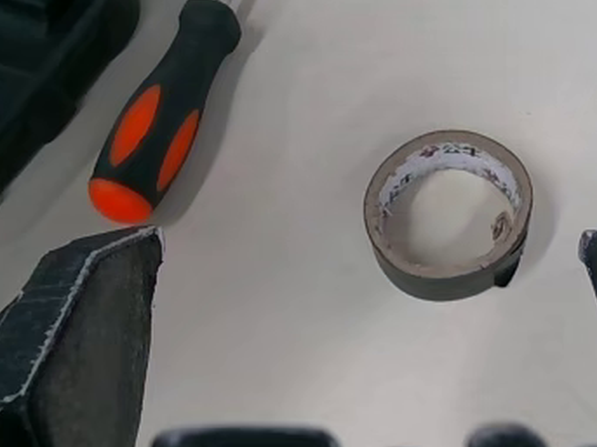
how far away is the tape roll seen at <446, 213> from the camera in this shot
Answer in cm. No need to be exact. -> 21 cm
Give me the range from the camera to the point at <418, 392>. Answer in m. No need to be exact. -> 0.19 m
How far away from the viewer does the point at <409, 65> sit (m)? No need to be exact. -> 0.24 m
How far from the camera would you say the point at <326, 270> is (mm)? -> 217 mm
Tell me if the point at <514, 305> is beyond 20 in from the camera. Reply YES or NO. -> NO
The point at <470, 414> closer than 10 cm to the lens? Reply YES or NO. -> NO
